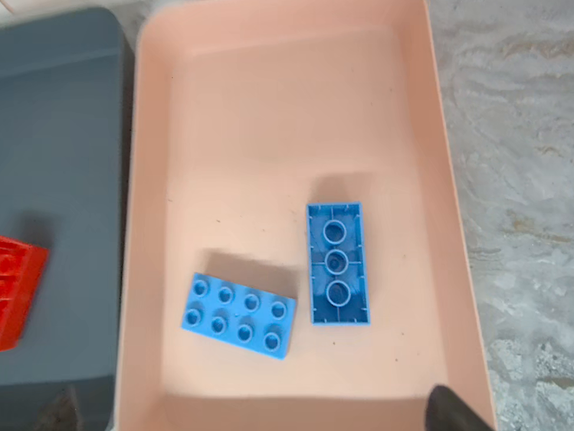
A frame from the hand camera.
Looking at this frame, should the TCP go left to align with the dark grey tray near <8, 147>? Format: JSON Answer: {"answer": true}
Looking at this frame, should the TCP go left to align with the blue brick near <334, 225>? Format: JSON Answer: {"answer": false}
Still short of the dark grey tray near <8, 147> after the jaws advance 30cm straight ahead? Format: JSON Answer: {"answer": false}
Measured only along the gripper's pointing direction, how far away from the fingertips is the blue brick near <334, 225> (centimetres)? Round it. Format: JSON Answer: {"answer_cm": 14}
